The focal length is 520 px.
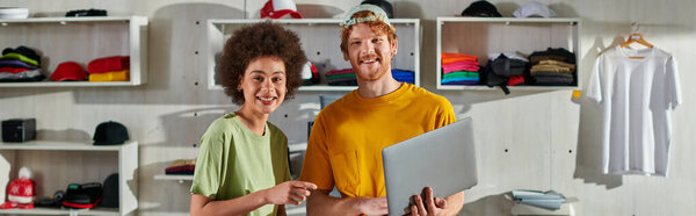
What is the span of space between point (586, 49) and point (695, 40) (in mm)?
655

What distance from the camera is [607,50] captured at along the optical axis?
10.5 ft

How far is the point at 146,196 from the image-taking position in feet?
11.1

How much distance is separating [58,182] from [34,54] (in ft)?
2.78

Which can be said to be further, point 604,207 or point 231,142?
point 604,207

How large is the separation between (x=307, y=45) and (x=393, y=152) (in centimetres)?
219

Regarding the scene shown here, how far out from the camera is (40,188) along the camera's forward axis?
3.45 meters

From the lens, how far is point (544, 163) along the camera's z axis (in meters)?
3.23

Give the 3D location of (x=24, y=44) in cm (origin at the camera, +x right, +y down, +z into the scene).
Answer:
(-211, -41, 341)

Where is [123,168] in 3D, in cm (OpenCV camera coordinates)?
(-136, 37, 316)

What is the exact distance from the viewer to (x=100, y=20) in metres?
3.11

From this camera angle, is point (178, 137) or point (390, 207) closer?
point (390, 207)

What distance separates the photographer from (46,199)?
10.7ft

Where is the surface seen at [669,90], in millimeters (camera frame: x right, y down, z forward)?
(1875, -105, 3037)

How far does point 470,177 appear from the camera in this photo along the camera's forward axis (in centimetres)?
128

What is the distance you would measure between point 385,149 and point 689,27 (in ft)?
9.52

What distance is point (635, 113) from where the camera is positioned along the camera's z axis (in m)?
3.09

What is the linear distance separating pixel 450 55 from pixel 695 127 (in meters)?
1.60

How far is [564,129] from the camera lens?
10.6 ft

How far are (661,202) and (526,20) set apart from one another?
4.77 ft

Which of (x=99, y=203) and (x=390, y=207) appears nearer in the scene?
(x=390, y=207)
